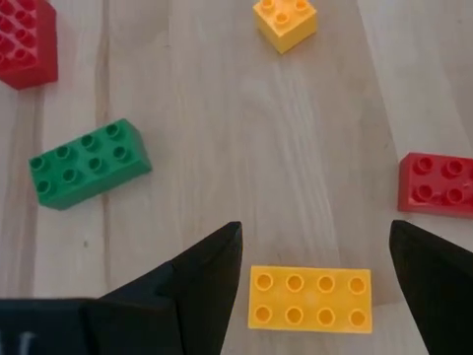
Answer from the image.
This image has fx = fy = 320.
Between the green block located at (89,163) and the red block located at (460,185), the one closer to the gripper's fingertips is the red block.
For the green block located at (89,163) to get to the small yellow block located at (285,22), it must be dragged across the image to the right.
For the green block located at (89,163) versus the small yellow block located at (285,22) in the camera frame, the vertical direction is down.
